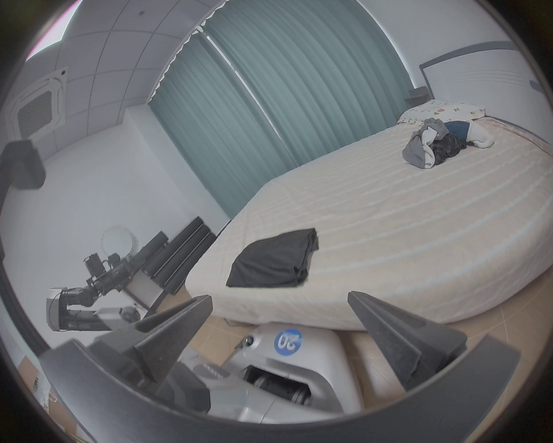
hey which is further back, the spot at [281, 314] or the spot at [300, 147] the spot at [300, 147]
hey which is further back, the spot at [331, 161] or the spot at [267, 111] the spot at [267, 111]
hey which is further back, the spot at [198, 307] or the spot at [386, 109] the spot at [386, 109]
What's the depth of the spot at [378, 210] in this frame? Roughly is fine. 0.39 m
Distance of the spot at [300, 147] relative to the spot at [386, 109]? Roughly is fine. 1.11 m
